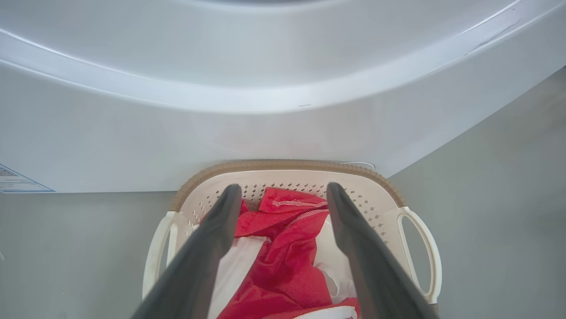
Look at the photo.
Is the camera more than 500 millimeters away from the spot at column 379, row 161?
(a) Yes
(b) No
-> b
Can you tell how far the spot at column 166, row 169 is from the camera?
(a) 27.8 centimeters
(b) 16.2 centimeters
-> a
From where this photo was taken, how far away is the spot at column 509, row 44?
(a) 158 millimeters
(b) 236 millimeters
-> a
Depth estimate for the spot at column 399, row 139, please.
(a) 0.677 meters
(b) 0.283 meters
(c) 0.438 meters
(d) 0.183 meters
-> b
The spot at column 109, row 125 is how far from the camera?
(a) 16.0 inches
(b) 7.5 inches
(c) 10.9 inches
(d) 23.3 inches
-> b
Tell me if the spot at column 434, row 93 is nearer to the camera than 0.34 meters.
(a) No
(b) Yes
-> b
